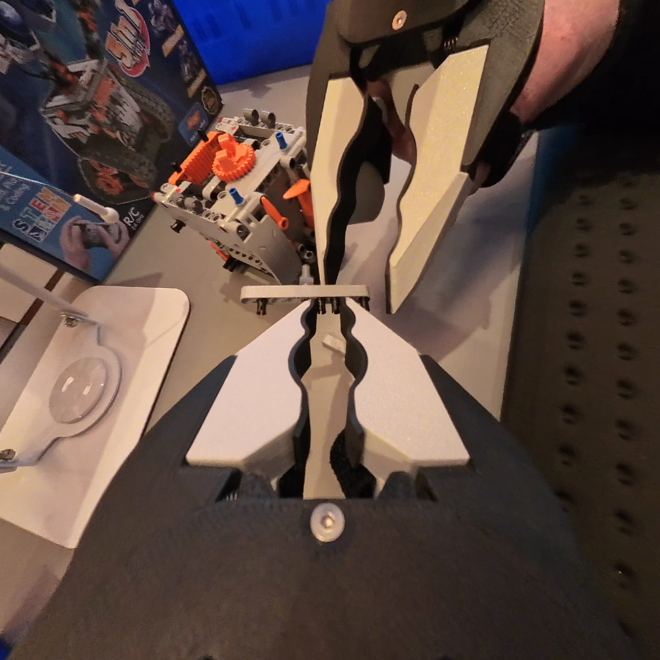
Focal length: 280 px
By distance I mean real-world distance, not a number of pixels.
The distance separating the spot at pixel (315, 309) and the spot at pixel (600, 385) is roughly 6.4 inches.
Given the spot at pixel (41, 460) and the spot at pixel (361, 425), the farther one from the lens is the spot at pixel (41, 460).
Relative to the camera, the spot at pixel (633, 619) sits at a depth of 4.6 inches.
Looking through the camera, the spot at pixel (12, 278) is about 8.6 inches away.
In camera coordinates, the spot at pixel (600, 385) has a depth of 6.0 inches.
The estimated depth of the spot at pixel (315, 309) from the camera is 5.0 inches.
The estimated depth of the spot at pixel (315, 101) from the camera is 5.5 inches.
